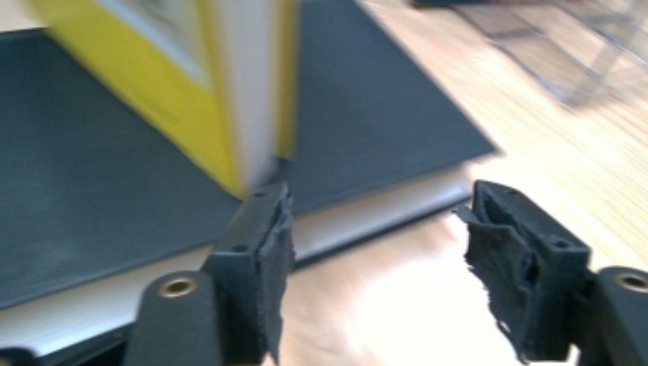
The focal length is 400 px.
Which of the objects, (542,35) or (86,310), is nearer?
(86,310)

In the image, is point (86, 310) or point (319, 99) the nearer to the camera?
point (86, 310)

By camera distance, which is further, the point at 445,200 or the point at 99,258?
the point at 445,200

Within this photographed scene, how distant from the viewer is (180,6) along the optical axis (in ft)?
0.336

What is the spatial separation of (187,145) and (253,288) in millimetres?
87

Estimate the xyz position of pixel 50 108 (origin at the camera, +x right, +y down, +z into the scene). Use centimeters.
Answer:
(-10.3, -2.8, 15.6)

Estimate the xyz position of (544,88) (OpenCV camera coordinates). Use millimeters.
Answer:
(143, -61, 249)

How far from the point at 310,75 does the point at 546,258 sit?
134 mm

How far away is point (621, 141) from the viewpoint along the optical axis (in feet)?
0.723

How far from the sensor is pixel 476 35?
28.8cm

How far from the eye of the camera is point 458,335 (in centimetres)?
14.6

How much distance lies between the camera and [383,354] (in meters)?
0.141

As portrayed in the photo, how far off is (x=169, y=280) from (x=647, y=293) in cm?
7.5

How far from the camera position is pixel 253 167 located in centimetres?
13.3

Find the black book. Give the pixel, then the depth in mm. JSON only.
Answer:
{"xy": [99, 172], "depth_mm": 138}

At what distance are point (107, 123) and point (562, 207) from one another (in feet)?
0.667

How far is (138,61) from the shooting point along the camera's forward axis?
0.137 meters

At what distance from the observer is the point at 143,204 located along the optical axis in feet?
0.430
